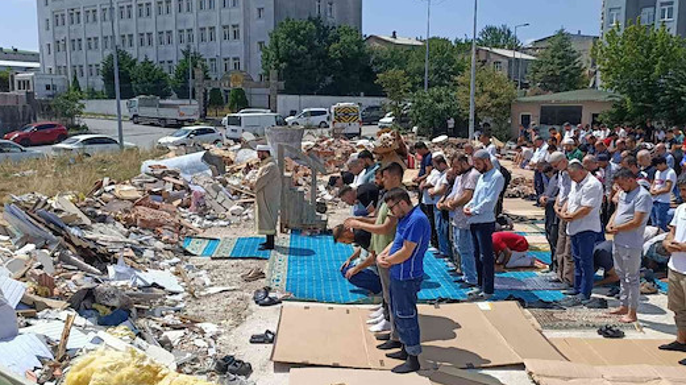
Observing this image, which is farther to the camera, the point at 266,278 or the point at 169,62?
the point at 169,62

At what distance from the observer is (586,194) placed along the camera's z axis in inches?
309

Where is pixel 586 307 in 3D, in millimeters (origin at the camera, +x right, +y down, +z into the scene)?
(3082, 1458, 8020)

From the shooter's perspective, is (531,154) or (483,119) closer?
(531,154)

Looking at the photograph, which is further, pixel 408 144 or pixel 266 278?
pixel 408 144

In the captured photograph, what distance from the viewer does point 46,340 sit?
6.09 m

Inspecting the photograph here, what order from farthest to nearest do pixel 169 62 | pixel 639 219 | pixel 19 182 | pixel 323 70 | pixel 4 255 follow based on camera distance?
pixel 169 62
pixel 323 70
pixel 19 182
pixel 4 255
pixel 639 219

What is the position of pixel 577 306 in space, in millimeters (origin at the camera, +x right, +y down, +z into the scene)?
(2983, 1449, 8067)

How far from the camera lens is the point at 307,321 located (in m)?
7.16

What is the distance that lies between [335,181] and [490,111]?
2149 centimetres

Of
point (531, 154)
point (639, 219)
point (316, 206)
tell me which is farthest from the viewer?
point (531, 154)

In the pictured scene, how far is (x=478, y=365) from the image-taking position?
6193mm

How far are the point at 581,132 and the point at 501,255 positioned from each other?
1638cm

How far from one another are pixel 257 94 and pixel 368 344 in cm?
5436

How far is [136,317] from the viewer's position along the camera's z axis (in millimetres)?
7286

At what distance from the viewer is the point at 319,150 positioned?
81.9 ft

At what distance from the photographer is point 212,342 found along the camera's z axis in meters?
6.94

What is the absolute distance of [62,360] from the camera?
5.81 metres

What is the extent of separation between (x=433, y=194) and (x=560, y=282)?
2.33m

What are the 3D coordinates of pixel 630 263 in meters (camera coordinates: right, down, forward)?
(3.32, 0.81, 7.32)

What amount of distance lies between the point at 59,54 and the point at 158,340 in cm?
8055

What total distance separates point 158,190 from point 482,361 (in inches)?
403

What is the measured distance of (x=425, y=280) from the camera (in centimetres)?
929
